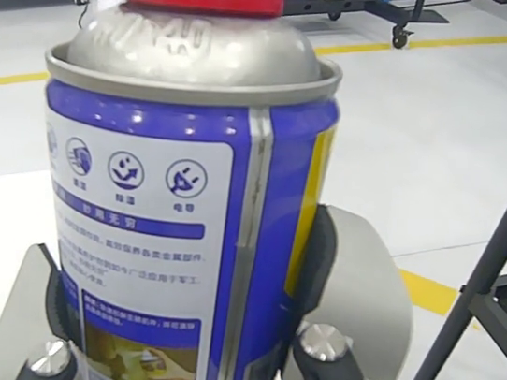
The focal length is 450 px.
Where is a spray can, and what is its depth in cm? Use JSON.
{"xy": [191, 110], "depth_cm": 7.5}
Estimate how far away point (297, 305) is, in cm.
10.3
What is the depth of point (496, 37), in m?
2.23
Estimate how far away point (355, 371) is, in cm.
7.9
